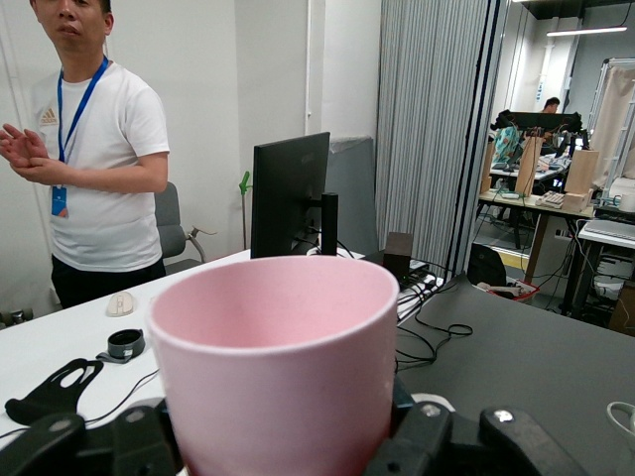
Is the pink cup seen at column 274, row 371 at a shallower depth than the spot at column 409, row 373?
yes
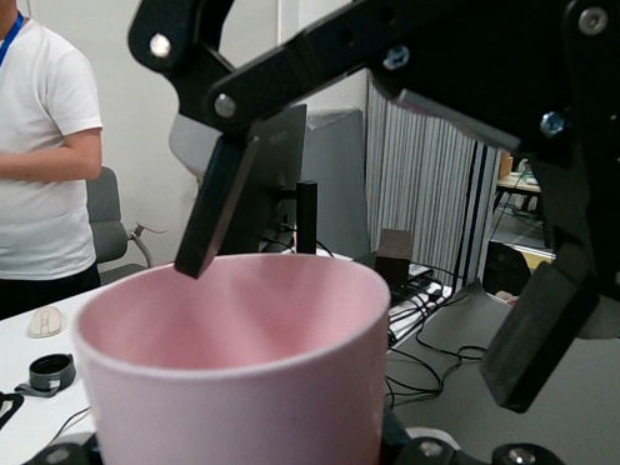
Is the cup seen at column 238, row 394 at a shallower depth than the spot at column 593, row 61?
yes
